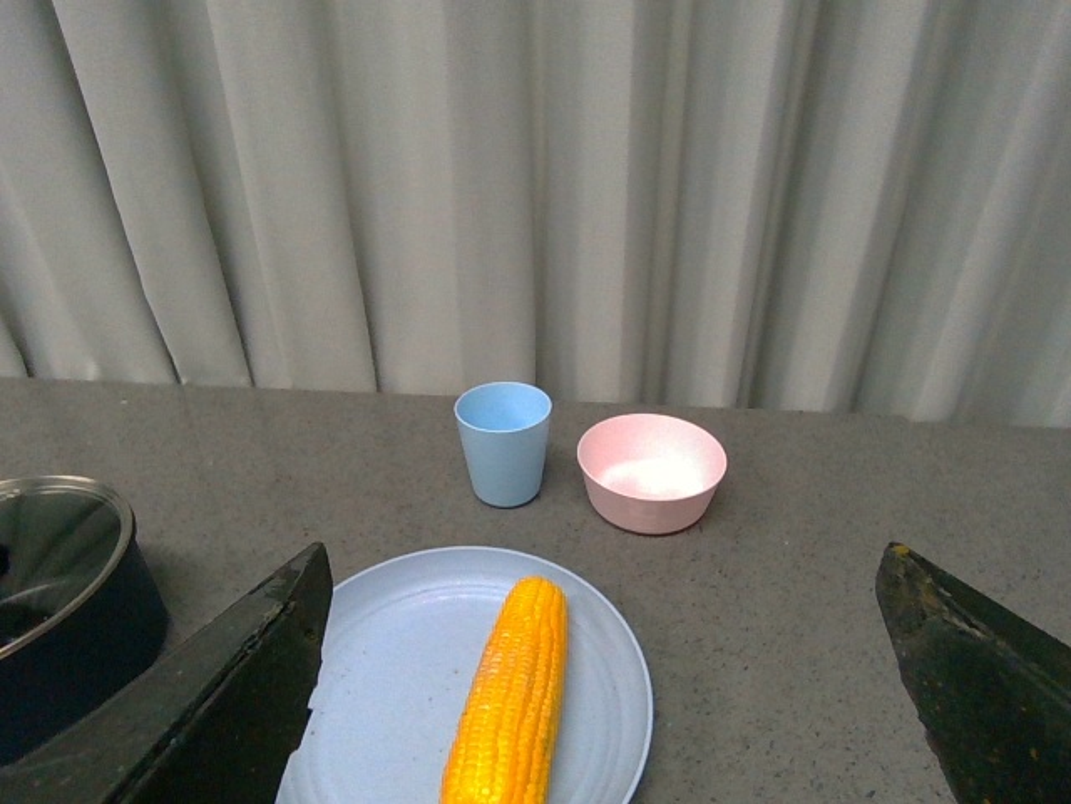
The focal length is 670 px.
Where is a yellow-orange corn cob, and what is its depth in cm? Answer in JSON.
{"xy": [507, 729], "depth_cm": 32.4}
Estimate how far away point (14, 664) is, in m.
0.33
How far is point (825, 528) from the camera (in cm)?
52.2
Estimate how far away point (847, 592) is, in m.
0.47
